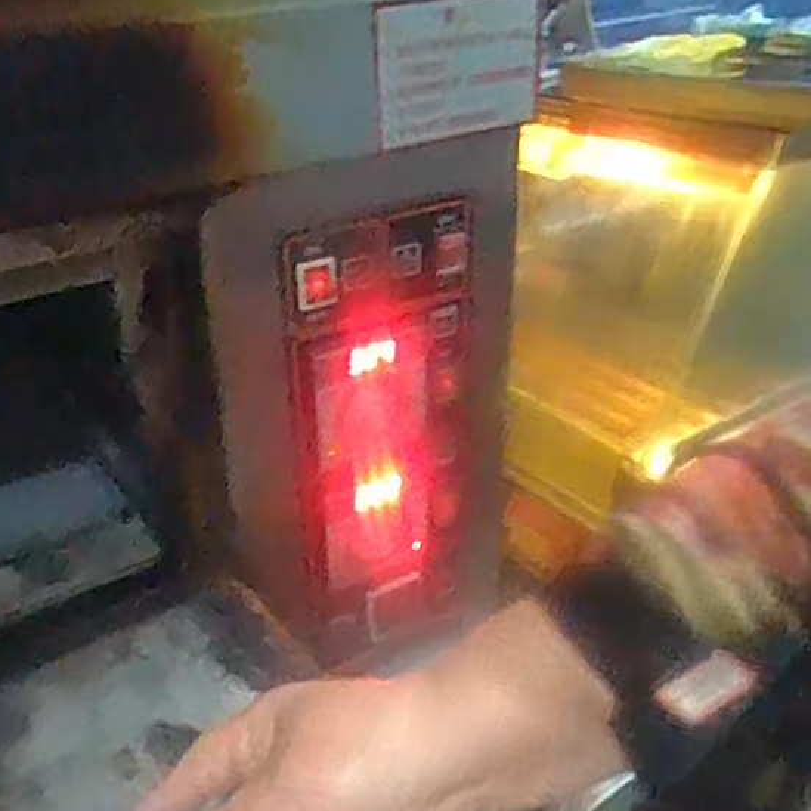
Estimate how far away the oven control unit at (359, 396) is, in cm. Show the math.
Endpoints: (355, 160), (355, 664)
Actual size ≈ 37.4 cm
Size in the image = 664 - 160 = 504 px
Focal length ≈ 890 px
Distance from the camera = focal length × actual size / size in the image = 890 × 37.4 / 504 = 66.0 cm
